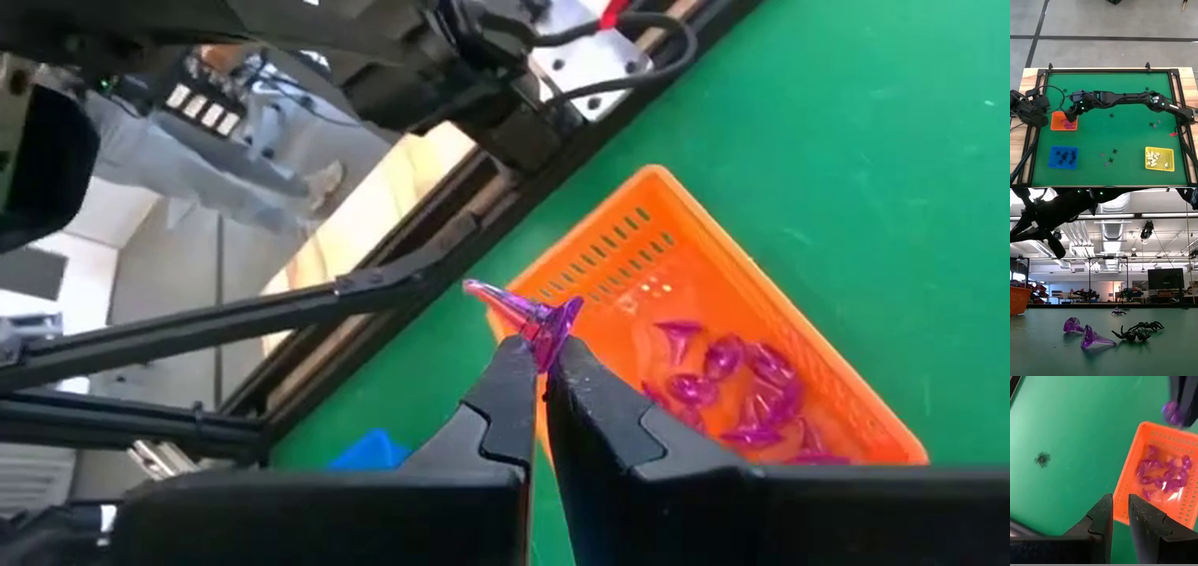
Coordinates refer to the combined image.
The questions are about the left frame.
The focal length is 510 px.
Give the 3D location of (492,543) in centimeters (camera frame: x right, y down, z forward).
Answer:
(-0.1, 1.8, 3.5)

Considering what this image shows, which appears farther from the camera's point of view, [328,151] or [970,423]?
[328,151]

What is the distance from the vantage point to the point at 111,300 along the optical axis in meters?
3.80

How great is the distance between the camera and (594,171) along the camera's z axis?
332 mm

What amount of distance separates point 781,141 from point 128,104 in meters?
1.52

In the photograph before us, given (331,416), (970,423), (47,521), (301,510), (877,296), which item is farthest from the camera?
(47,521)

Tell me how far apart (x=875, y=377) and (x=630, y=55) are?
217 mm

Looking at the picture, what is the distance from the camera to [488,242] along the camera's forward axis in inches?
14.19

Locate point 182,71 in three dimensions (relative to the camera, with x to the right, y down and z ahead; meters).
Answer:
(-0.791, -0.519, 1.262)

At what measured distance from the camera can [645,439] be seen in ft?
0.21

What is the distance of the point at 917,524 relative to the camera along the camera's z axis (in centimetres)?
3.6

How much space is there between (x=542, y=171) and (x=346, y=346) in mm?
207

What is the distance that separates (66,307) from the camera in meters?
3.42

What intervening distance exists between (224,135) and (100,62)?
4.857ft

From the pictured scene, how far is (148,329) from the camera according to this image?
12.93 inches

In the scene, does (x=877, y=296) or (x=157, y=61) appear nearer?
(x=157, y=61)

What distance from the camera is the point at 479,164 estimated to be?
37.5 centimetres

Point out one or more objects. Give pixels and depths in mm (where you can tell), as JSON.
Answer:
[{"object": "purple trinket", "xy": [528, 316]}, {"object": "orange tray", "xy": [633, 258], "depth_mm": 267}]
